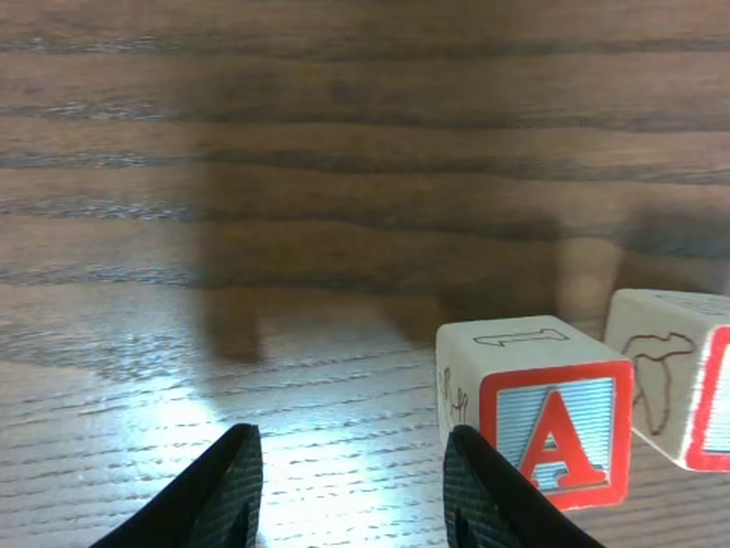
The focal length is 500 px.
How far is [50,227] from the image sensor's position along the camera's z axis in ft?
0.331

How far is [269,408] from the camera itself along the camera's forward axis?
4.52 inches

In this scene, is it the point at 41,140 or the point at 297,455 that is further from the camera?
the point at 297,455

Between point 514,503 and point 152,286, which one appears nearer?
point 514,503

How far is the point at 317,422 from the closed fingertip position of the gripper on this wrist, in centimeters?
2.3

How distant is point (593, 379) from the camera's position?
0.090m

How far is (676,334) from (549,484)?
39mm

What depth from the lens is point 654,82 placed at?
112 mm

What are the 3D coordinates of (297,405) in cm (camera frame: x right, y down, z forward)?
(-1.6, 3.1, 11.6)

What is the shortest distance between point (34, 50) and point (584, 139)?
0.117 meters

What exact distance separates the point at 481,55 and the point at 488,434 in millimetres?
77

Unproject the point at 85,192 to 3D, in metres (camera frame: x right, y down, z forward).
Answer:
(-0.058, -0.017, 0.100)

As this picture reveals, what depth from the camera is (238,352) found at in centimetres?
11.1

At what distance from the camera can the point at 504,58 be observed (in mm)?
107

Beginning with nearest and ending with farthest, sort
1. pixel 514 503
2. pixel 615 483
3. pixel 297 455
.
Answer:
pixel 514 503 < pixel 615 483 < pixel 297 455

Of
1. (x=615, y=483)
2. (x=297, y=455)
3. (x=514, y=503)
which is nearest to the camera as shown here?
(x=514, y=503)

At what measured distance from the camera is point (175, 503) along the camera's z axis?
63 mm

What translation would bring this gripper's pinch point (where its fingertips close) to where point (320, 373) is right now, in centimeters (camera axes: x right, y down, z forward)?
(-0.6, -1.1, 2.0)

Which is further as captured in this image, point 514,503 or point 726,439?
point 726,439

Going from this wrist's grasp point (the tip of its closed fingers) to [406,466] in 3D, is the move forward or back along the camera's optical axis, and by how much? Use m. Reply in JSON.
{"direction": "forward", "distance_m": 0.027}

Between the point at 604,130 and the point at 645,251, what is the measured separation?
0.031 meters

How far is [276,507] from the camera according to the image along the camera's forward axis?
0.120 meters

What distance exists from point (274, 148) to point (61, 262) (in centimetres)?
5.1

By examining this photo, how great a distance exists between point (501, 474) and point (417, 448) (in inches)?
2.06

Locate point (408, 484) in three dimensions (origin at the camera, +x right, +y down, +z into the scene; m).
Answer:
(0.011, 0.053, 0.123)

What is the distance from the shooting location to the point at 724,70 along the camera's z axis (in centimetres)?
11.4

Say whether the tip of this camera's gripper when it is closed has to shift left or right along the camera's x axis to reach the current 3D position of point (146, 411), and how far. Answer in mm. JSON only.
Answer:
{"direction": "left", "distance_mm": 46}
